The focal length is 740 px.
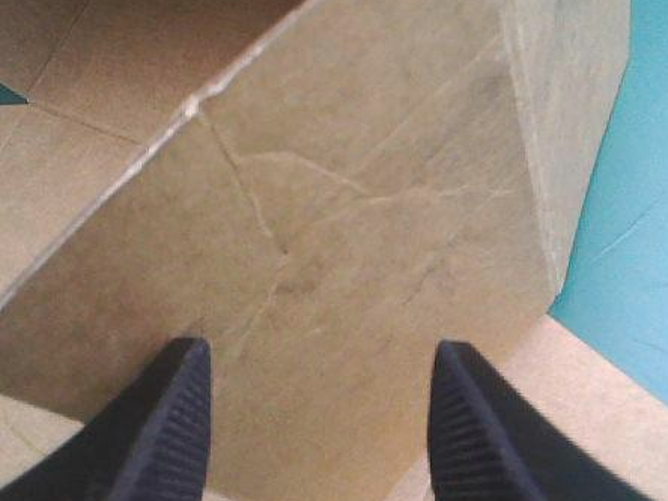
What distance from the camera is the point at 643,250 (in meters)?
0.261

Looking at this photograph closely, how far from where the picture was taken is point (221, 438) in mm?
153

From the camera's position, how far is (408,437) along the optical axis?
247mm

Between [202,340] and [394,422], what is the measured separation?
123mm

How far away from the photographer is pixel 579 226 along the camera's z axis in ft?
0.892

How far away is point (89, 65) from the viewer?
15.25 inches

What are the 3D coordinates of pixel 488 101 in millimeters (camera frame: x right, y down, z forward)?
(31, -30, 147)

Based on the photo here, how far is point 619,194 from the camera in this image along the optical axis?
0.270 metres

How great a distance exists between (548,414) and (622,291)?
4.9 centimetres

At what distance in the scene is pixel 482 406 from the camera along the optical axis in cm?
9.8

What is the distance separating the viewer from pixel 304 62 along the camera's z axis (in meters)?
0.104

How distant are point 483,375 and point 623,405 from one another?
0.162 m

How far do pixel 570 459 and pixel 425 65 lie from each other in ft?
0.218

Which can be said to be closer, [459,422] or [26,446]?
[459,422]

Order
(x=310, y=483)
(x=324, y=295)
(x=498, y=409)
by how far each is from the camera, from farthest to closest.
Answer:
1. (x=310, y=483)
2. (x=324, y=295)
3. (x=498, y=409)

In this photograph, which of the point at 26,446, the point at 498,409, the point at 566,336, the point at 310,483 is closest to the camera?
the point at 498,409

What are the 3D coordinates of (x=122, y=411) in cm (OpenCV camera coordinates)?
(-2.6, 2.0, 9.4)

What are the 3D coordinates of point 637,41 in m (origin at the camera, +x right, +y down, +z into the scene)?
(0.116, -0.080, 0.286)

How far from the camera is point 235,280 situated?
0.124 m

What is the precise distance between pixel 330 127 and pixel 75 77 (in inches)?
12.32

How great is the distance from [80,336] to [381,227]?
64 mm

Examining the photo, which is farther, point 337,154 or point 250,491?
point 250,491
